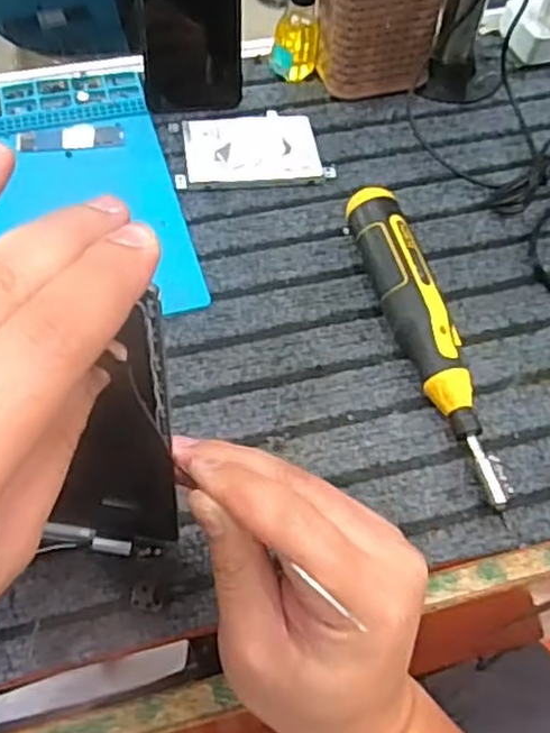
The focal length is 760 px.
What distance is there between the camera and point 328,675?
29.1cm

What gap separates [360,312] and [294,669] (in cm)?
24.9

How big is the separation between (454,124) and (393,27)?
0.298 feet

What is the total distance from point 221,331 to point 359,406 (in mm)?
97

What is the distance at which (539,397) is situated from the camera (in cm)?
46.6

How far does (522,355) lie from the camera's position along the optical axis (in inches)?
18.96

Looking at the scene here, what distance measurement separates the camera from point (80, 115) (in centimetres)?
56.5

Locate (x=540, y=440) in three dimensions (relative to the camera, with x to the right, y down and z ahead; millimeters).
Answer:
(152, 42, 451)

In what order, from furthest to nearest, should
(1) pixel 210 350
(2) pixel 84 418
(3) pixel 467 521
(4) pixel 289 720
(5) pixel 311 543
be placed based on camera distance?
(1) pixel 210 350, (3) pixel 467 521, (4) pixel 289 720, (5) pixel 311 543, (2) pixel 84 418

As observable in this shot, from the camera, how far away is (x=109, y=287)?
192 mm

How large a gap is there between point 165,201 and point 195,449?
0.866ft

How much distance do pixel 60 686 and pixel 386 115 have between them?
18.20 inches

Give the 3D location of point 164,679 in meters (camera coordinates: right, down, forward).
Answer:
(-0.061, 0.171, 0.424)

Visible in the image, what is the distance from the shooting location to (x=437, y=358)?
44.7 centimetres

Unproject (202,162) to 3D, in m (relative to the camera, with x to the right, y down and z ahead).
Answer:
(-0.053, -0.149, 0.542)

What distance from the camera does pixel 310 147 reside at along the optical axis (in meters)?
0.562

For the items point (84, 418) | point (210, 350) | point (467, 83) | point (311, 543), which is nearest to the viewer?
point (84, 418)

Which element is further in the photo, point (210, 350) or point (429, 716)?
point (210, 350)

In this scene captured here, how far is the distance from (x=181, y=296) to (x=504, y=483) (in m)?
0.220

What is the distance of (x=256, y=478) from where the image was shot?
291 mm

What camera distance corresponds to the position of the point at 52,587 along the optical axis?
38.7 centimetres

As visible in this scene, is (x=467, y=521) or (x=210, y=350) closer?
(x=467, y=521)

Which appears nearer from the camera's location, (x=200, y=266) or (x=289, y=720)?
(x=289, y=720)
